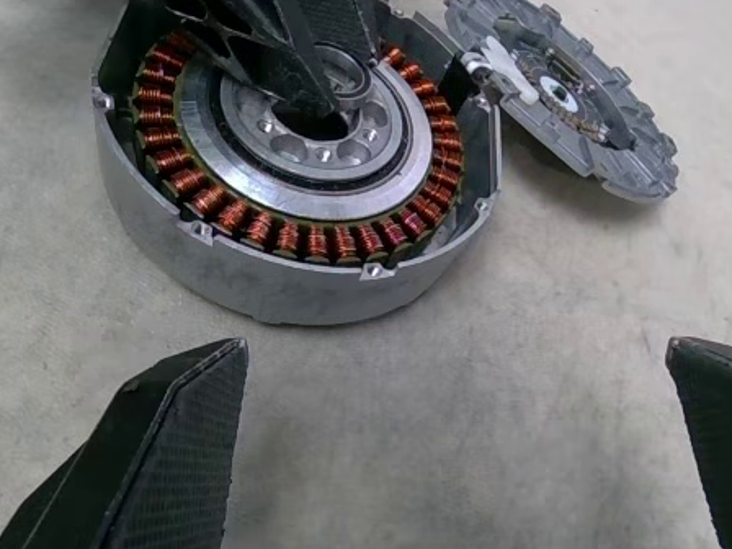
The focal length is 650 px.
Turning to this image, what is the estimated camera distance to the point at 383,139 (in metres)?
0.138

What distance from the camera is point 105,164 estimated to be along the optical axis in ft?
0.391

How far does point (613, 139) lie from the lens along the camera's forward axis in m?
0.183

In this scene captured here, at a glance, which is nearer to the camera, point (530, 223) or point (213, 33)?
point (213, 33)

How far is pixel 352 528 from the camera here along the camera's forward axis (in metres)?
0.114

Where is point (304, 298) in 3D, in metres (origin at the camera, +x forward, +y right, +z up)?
(0.120, -0.011, -0.004)

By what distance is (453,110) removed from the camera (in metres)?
0.161

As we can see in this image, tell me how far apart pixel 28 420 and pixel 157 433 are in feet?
0.165

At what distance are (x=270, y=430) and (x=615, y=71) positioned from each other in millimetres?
157

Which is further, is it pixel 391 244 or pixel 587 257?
pixel 587 257

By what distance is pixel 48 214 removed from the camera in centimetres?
12.5

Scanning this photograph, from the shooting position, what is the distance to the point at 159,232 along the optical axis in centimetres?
11.6

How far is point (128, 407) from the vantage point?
0.074 meters

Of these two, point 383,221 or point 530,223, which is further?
point 530,223

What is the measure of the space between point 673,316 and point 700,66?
0.123 metres

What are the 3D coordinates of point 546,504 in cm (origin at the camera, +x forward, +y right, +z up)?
(12.9, 3.7, -4.7)

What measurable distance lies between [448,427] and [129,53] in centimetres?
9.8
